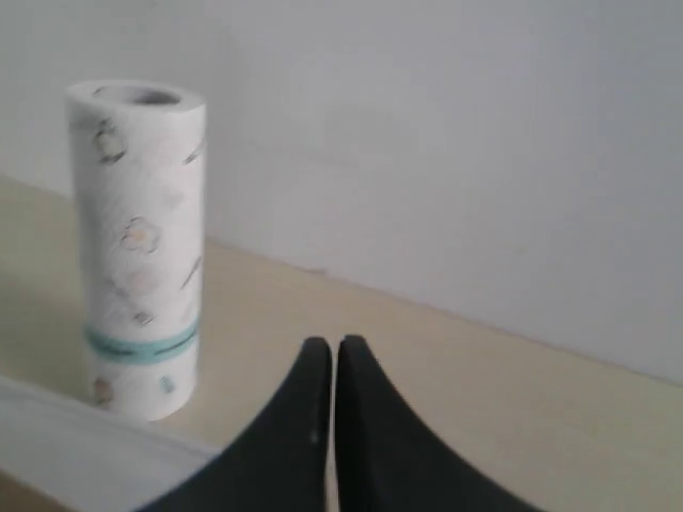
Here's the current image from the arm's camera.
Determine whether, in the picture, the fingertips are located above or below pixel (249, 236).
In the picture, the fingertips are below pixel (249, 236).
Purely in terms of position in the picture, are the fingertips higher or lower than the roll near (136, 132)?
In the picture, the fingertips appear lower than the roll near (136, 132).
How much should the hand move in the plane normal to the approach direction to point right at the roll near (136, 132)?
It's 10.4 centimeters to the left and 2.5 centimeters up in the gripper's frame.
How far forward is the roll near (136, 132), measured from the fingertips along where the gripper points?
It's 17.9 centimeters.
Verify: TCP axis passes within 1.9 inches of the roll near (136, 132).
no
